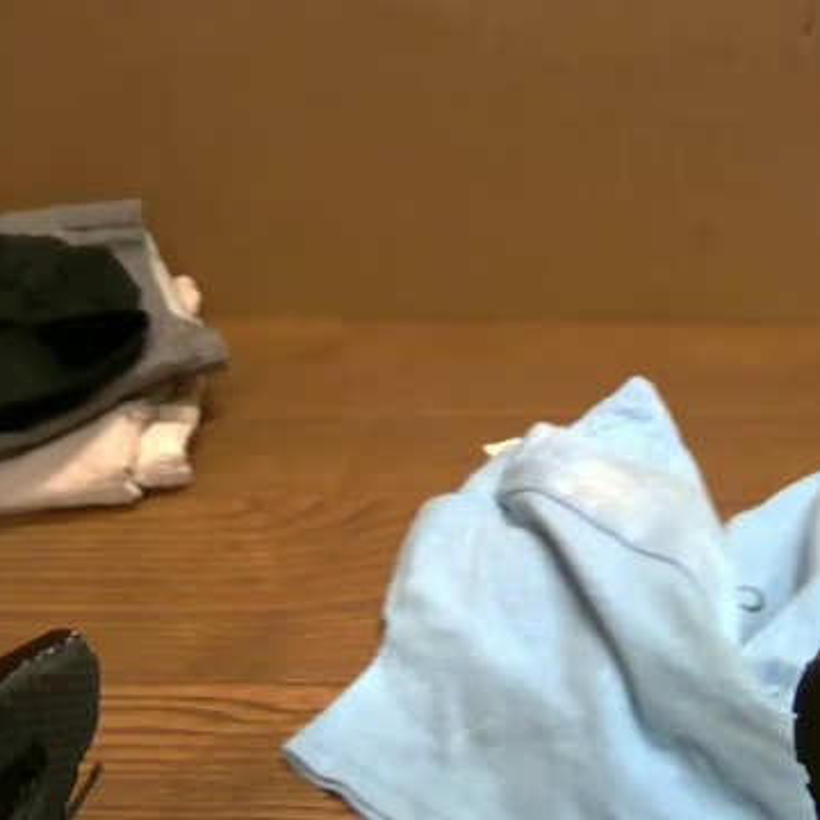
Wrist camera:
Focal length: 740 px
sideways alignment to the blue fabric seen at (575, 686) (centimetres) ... right by 4.3
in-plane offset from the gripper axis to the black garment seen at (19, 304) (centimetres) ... left by 22.6 / down by 4.5
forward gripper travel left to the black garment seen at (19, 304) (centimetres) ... 29.5
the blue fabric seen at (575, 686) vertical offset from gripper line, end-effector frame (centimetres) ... down by 13.0
